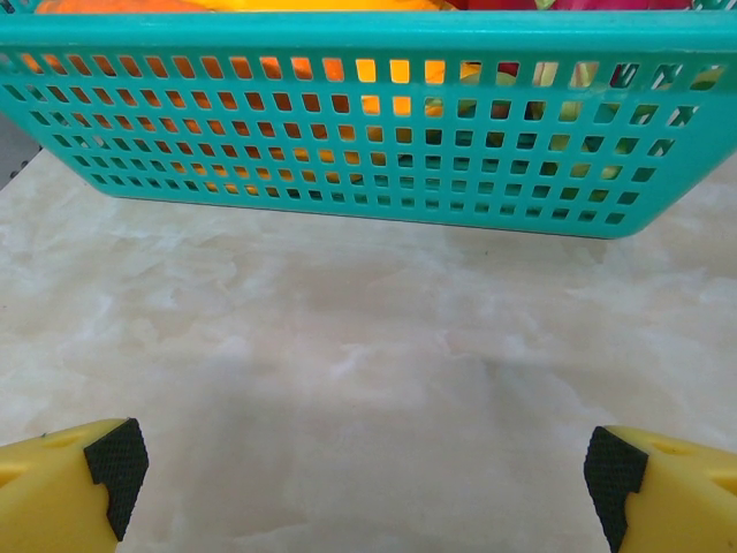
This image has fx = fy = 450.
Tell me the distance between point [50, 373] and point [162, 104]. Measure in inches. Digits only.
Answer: 4.6
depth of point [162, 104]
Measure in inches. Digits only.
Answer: 6.6
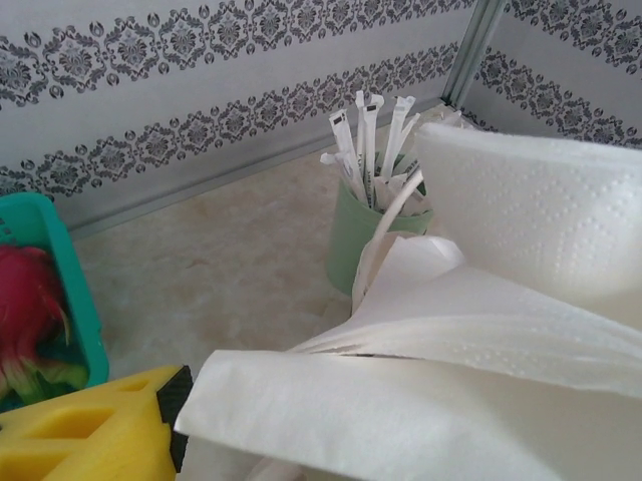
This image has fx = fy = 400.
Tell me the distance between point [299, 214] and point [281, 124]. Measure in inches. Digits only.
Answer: 6.8
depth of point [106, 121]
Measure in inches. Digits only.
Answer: 18.8
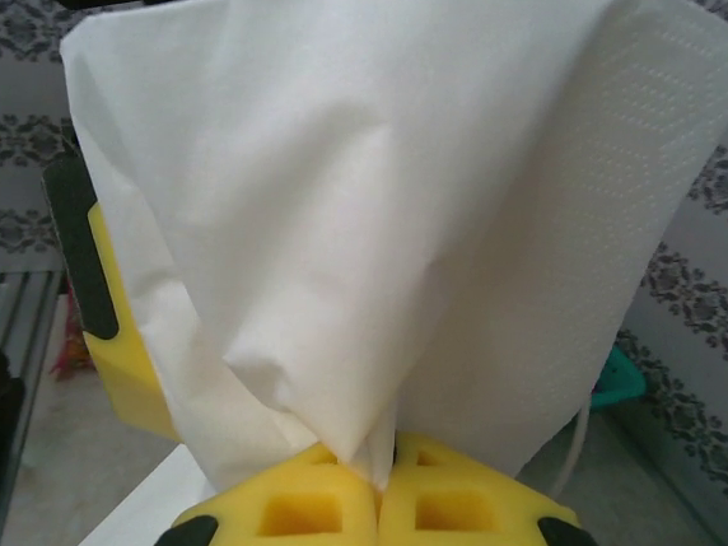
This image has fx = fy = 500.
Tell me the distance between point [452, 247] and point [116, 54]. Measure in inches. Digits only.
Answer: 2.0
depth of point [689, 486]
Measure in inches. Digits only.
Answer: 24.3
